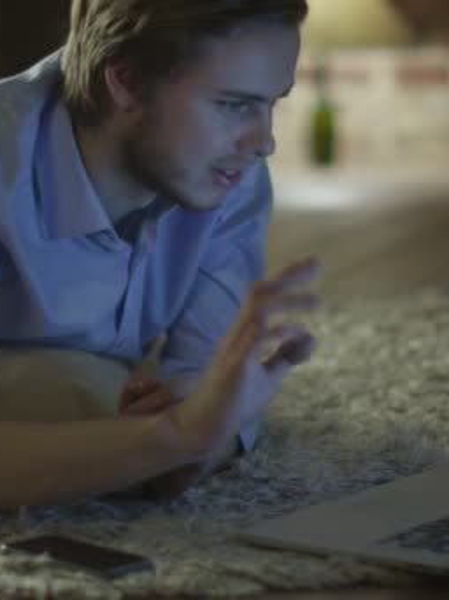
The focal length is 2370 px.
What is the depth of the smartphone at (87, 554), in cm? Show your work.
Opposite edges: (18, 540), (143, 571)
Actual size across the line of sight: about 11.8 cm
Apparent size = sqrt((143 - 18)^2 + (571 - 540)^2) = 129 px
Depth = focal length * actual size / apparent size = 2370 * 11.8 / 129 = 216.8 cm
